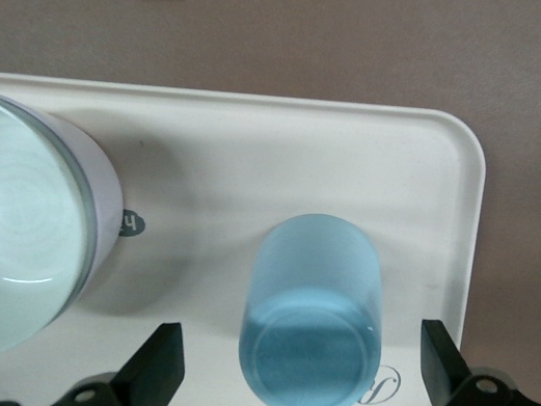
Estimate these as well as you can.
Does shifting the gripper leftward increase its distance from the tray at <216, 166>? Nope.
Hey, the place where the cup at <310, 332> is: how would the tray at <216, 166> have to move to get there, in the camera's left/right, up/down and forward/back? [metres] 0.056 right; 0.061 down; 0.081 back
